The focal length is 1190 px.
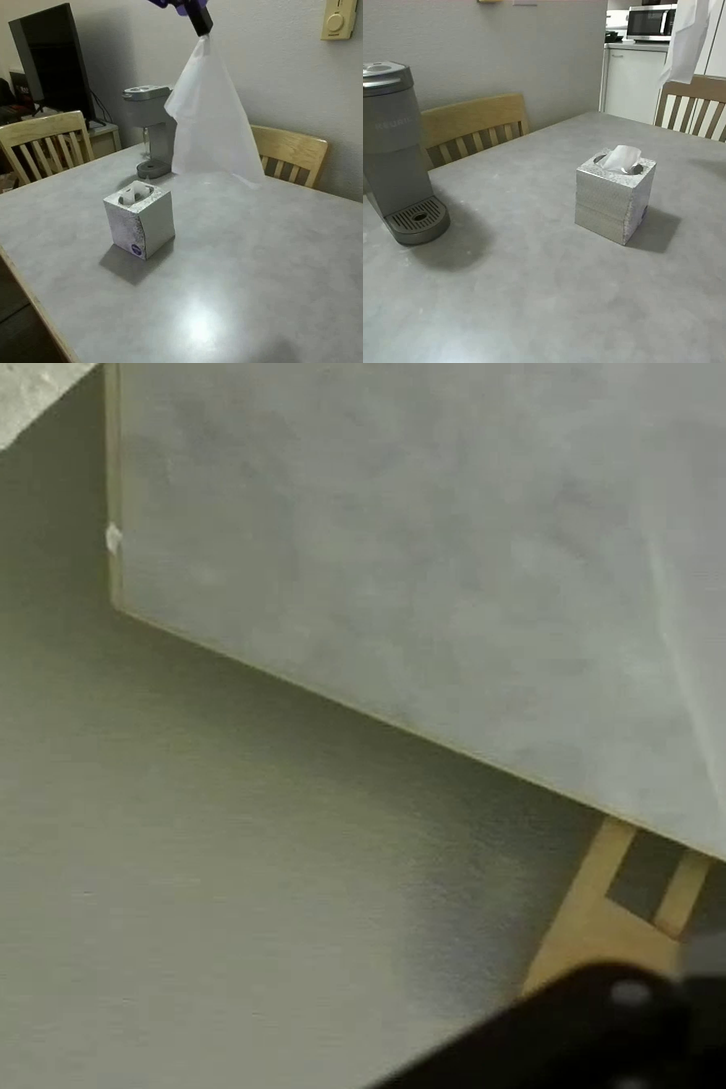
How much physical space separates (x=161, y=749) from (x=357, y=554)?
25.2 centimetres

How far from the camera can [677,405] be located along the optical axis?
60.2 cm

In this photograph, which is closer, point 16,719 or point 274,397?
point 274,397

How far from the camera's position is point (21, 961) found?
33.74 inches

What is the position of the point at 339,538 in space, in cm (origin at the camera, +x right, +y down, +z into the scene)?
(-1.3, -11.7, 76.6)

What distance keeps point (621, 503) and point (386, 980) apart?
1.274ft

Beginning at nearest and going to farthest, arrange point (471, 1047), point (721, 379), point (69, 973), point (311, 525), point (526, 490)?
point (471, 1047)
point (721, 379)
point (526, 490)
point (311, 525)
point (69, 973)

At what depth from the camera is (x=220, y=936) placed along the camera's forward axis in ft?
2.849

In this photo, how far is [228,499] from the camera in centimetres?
78.3

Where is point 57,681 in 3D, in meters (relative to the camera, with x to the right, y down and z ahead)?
(-0.223, -0.033, 0.953)

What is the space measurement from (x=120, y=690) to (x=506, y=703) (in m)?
0.313

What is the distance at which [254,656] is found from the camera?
878 mm

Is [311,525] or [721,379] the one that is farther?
[311,525]

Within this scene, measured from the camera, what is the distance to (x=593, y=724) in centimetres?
78.2

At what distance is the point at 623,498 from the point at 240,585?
28.8 cm

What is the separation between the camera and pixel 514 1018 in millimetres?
114

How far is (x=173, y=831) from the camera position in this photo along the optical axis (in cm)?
90.2

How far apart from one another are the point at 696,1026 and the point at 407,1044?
2.435 ft

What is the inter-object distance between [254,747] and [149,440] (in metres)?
0.252

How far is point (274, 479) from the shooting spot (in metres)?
0.756

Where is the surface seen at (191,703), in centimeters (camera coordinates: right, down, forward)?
(-12.7, -1.6, 94.9)

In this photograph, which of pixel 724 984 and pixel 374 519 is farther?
pixel 374 519

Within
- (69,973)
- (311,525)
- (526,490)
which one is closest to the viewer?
(526,490)
